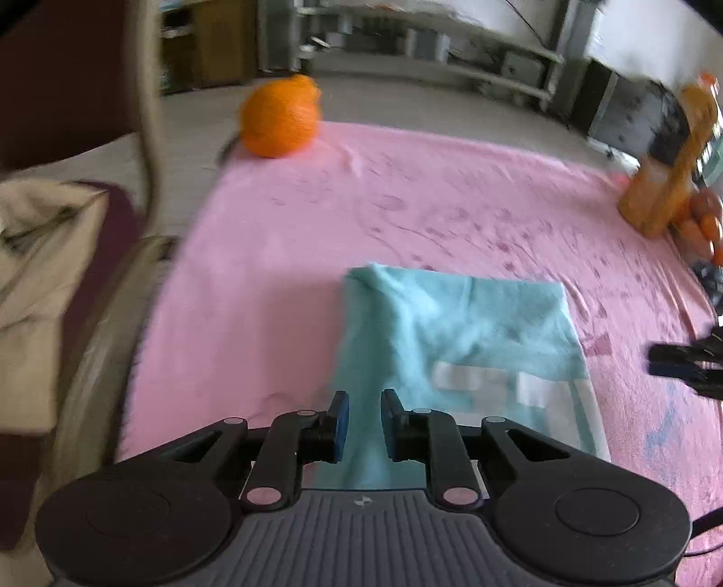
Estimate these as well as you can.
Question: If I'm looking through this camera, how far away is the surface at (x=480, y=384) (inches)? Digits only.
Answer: 8.1

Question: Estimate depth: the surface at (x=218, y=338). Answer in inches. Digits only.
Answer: 8.3

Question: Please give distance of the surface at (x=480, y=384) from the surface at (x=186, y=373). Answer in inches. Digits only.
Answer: 7.4

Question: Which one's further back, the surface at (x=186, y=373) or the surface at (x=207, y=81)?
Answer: surface at (x=207, y=81)

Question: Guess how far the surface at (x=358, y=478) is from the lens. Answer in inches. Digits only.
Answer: 6.3

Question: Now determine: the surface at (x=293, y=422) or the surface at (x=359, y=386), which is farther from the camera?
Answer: surface at (x=359, y=386)

